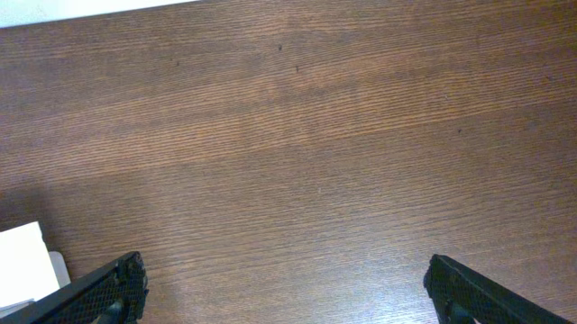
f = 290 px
Relative to the end effector, the white plastic cutlery tray at <23, 261> falls on the left.
The camera is separated from the white plastic cutlery tray at <23, 261> by 243 millimetres.
